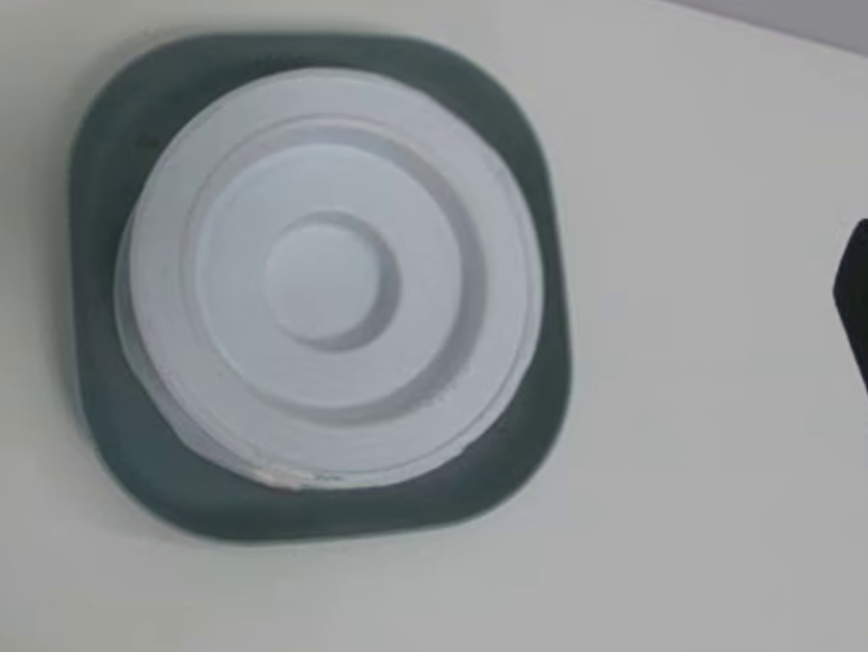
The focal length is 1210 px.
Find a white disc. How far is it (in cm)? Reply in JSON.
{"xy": [334, 262], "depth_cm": 31.8}
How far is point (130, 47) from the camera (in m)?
0.346
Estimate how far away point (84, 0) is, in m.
0.345
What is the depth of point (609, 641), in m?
0.347
